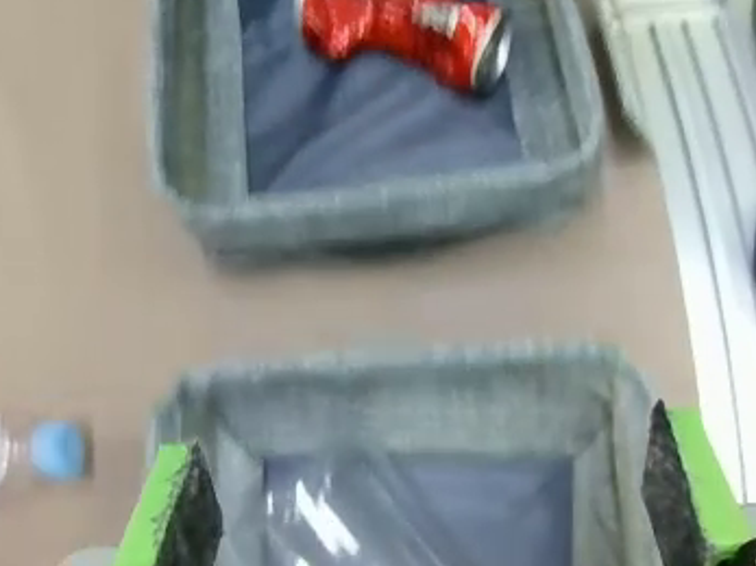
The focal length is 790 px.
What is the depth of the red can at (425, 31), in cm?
46.2
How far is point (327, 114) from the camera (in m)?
0.465
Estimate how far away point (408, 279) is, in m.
0.424
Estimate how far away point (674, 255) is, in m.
0.394
